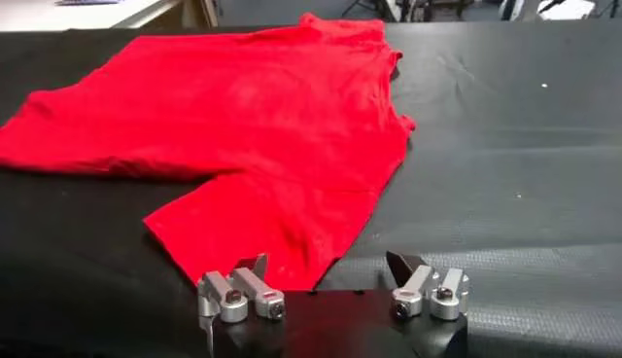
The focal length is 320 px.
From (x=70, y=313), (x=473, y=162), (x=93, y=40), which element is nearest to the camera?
(x=70, y=313)

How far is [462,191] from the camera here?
26.9 centimetres

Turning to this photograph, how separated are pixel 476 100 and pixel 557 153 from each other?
0.103 m

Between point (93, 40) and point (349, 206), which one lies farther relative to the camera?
point (93, 40)

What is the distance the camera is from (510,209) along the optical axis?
25.1 cm

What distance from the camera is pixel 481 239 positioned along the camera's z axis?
23.4cm

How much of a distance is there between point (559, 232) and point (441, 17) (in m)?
2.798

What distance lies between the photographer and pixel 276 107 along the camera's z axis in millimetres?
358

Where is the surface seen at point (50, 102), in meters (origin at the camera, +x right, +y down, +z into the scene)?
(-0.326, -0.102, 0.393)

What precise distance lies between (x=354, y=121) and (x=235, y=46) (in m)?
0.279

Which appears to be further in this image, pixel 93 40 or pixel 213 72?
pixel 93 40

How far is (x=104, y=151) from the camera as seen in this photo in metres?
0.327

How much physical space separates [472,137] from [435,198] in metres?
0.096

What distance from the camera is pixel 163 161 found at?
0.987 feet

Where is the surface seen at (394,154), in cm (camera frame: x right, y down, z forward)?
(7.6, -2.8, 29.9)

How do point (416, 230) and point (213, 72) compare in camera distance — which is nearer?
point (416, 230)

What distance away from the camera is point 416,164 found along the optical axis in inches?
11.64

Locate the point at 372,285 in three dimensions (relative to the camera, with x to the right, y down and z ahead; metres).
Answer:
(0.040, 0.068, 0.215)

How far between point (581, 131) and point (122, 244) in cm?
43.3

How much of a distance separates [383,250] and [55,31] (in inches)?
31.47

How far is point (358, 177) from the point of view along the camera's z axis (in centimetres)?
28.0

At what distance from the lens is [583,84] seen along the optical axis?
367mm

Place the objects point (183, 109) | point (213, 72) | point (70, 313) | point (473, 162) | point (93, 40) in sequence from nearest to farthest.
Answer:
1. point (70, 313)
2. point (473, 162)
3. point (183, 109)
4. point (213, 72)
5. point (93, 40)
